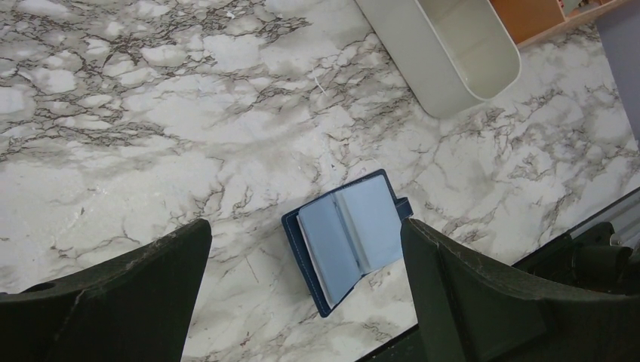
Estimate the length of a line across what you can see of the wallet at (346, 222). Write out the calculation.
Actual size ≈ 9.8 cm
Endpoints: (330, 190), (371, 271)
Apparent size = √((371 − 330)² + (271 − 190)²) = 91 px
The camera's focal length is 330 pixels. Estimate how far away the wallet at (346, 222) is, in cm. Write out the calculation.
Depth = focal length × actual size / apparent size = 330 × 9.8 / 91 = 35.5 cm
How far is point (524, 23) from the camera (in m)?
0.44
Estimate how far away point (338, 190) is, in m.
0.36
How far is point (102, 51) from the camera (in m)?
0.30
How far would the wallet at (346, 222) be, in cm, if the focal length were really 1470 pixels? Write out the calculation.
Depth = focal length × actual size / apparent size = 1470 × 9.8 / 91 = 158.3 cm
